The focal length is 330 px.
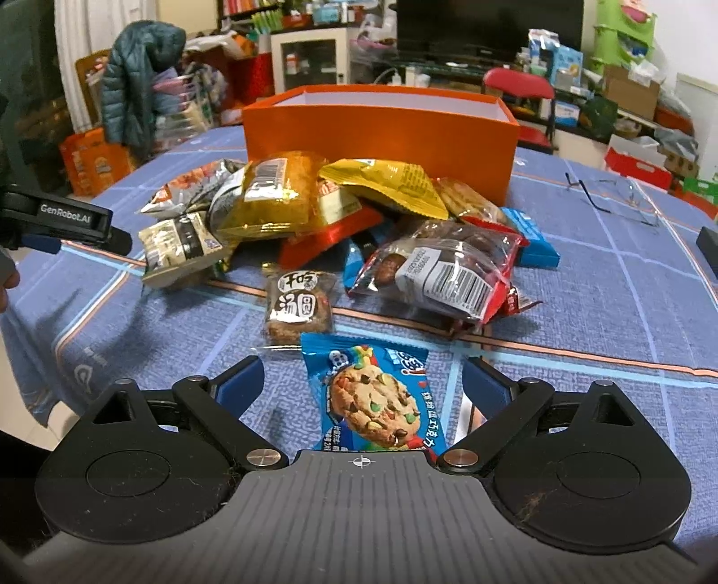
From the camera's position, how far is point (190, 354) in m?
0.199

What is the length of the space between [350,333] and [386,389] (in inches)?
2.60

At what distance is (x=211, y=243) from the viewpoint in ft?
0.761

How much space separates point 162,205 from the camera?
0.261 meters

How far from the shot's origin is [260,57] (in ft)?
5.014

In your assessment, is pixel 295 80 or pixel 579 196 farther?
pixel 295 80

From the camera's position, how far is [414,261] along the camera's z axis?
19.8cm

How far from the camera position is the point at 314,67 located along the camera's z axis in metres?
1.629

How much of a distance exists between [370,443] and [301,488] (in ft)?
0.291

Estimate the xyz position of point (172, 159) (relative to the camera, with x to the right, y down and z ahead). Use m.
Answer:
(-0.365, -0.232, 0.525)

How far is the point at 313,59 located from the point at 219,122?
64.4 centimetres

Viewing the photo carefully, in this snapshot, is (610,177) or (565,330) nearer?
(565,330)

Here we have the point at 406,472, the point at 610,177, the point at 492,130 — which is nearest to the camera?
the point at 406,472

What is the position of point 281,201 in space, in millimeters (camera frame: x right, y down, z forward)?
(-53, -50, 201)

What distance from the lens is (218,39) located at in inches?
48.78

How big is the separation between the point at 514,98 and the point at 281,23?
137.5cm

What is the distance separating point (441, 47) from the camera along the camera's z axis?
57.49 inches

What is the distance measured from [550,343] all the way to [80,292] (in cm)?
41.5

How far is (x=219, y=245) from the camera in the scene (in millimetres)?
237

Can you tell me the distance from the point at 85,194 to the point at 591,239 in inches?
90.76

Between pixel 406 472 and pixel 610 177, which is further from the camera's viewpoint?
pixel 610 177

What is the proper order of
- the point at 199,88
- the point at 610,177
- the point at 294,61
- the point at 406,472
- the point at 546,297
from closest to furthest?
1. the point at 406,472
2. the point at 546,297
3. the point at 610,177
4. the point at 199,88
5. the point at 294,61

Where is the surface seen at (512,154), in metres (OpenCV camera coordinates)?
(0.135, -0.118, 0.275)
